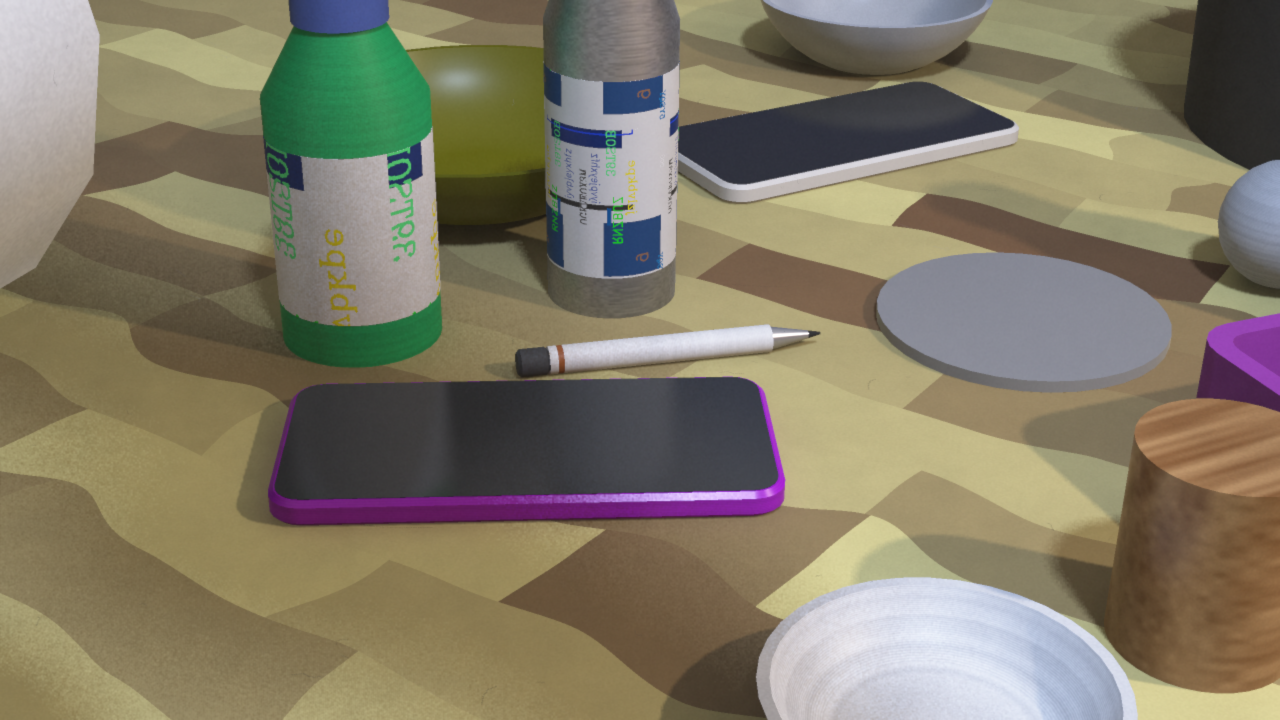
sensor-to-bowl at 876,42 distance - 31 inches.
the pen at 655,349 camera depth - 22 inches.
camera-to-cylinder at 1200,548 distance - 16 inches.
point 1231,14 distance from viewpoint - 28 inches.
